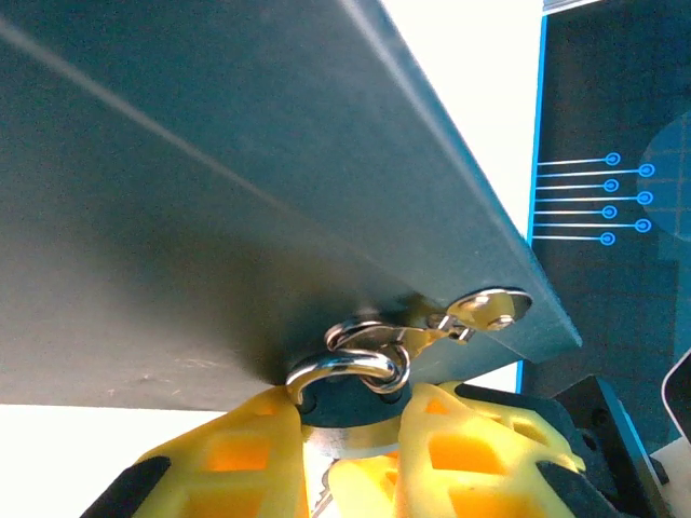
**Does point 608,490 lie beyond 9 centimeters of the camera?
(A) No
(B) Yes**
B

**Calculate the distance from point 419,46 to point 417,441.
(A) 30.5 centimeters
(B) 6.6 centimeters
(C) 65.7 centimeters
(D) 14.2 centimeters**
A

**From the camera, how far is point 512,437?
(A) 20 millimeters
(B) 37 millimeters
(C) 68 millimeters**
C

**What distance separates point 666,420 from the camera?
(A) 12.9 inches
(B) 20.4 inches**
B

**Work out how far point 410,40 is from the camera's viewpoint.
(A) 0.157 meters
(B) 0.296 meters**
B

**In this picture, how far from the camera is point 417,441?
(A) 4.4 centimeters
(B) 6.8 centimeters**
B

